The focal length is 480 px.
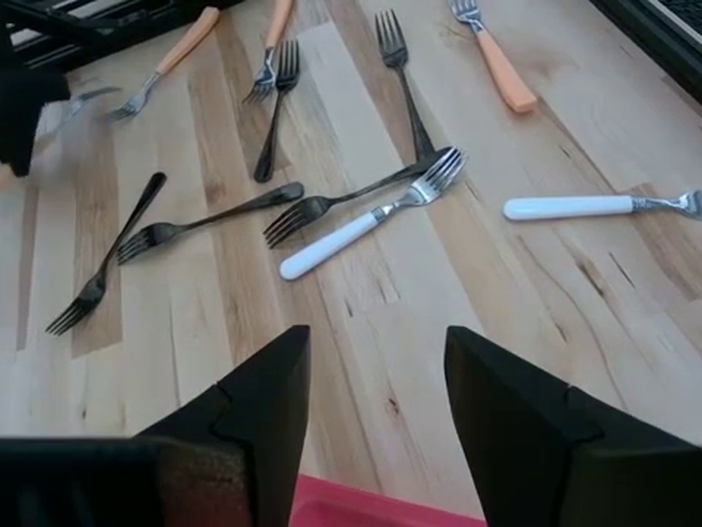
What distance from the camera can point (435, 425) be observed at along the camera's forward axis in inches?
11.78

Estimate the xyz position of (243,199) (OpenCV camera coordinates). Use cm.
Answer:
(-9.6, -5.7, 42.2)

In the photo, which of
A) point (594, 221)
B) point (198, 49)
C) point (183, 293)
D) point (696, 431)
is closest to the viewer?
point (696, 431)

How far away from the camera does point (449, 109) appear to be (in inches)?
16.79

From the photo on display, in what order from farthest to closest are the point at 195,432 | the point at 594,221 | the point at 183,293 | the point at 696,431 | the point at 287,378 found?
the point at 183,293 > the point at 594,221 > the point at 696,431 > the point at 287,378 > the point at 195,432

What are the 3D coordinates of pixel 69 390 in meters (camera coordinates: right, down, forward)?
(-0.220, 0.099, 0.360)

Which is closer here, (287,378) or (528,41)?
(287,378)

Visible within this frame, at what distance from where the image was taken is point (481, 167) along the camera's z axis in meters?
0.39

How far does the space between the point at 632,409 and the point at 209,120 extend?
438mm

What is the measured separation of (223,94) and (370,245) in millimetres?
258

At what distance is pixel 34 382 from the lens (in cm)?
37.0

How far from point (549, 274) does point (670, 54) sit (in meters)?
0.23

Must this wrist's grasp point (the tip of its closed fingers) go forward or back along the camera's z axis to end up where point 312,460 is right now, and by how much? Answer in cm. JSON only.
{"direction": "forward", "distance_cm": 19.3}

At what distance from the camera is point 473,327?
0.33m

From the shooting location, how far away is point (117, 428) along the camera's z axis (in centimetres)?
33.8

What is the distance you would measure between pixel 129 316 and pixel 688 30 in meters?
0.52

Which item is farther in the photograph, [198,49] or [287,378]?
[198,49]

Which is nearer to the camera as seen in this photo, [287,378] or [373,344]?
[287,378]

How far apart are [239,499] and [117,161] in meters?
0.50

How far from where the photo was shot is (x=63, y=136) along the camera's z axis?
521mm

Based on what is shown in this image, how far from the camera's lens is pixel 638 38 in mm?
417

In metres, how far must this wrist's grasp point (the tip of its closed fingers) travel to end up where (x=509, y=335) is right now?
0.23

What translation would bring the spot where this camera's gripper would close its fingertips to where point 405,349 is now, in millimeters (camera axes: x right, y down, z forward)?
(31, 40, 217)

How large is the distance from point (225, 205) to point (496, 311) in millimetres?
247

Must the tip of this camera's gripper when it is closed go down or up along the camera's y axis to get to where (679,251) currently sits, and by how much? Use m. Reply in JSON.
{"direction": "up", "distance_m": 0.027}

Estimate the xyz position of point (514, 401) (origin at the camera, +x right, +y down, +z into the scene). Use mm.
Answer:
(26, 22, 75)

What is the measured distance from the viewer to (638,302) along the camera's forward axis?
0.31 m
